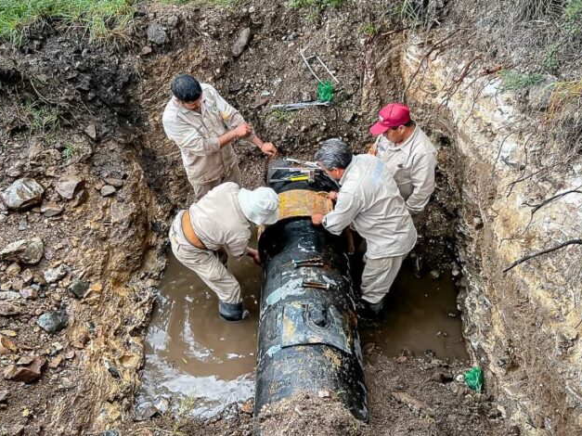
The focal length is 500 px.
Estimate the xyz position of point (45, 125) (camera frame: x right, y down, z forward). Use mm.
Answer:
(-2390, -901, 4910)

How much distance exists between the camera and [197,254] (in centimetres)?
404

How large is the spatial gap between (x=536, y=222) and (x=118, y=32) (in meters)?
4.39

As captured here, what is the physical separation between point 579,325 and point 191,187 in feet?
12.8

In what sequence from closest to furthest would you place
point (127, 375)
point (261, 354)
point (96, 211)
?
point (261, 354), point (127, 375), point (96, 211)

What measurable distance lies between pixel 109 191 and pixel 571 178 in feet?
12.9

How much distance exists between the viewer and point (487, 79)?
4.15 meters

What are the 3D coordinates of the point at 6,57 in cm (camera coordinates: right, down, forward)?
(-276, -155, 489)

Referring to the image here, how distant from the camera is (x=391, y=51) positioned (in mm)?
5230

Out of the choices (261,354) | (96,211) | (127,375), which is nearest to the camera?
(261,354)

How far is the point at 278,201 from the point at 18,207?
2.43 meters

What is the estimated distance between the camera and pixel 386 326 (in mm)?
4436

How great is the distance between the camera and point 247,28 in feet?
18.3

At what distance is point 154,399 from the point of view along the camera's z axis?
3994 mm

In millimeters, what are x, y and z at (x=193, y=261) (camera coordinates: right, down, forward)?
(-795, 353, 4091)

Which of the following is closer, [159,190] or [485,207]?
[485,207]

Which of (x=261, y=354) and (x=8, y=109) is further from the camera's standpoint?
(x=8, y=109)

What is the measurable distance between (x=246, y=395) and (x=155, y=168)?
8.59ft

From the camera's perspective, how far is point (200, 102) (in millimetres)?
4141

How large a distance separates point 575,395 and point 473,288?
152 cm

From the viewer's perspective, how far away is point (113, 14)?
17.3 ft

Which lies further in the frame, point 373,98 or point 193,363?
point 373,98

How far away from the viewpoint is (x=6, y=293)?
13.1 ft
